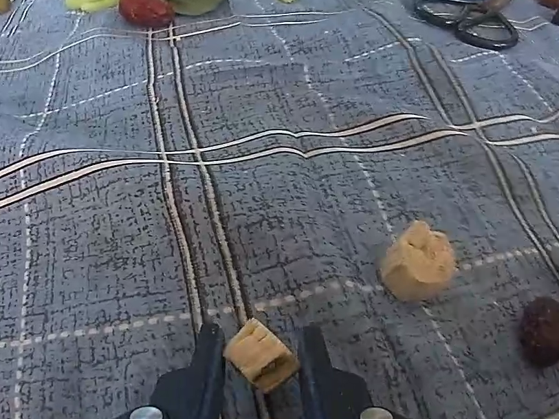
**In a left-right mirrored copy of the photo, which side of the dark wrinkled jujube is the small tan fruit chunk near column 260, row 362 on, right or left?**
right

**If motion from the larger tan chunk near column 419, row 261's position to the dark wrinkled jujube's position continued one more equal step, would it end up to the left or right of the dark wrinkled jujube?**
right

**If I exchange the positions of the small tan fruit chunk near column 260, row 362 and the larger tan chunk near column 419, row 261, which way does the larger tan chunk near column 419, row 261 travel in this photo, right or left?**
left

